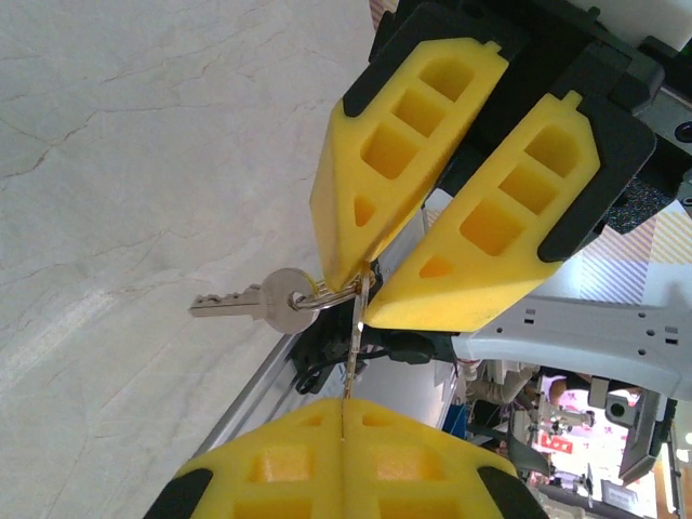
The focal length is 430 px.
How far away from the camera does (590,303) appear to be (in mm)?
384

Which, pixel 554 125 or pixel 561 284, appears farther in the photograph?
pixel 561 284

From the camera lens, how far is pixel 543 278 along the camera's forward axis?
85 millimetres

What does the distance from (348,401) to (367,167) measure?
1.94 inches

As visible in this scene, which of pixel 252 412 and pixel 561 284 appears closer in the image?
pixel 252 412

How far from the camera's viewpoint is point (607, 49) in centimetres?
9.9

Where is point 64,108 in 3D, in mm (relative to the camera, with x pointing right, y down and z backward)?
(-152, -84, -232)

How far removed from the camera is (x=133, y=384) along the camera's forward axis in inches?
11.15

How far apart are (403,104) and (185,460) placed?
328 millimetres

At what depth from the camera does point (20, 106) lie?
21.4 cm

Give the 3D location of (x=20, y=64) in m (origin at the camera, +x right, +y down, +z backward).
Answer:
(-0.162, -0.100, -0.213)

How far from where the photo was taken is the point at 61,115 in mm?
231

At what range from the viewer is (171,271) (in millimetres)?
303

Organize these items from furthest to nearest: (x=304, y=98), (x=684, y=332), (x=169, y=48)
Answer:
(x=304, y=98), (x=684, y=332), (x=169, y=48)

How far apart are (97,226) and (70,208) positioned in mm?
19

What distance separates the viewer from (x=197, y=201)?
1.041 ft

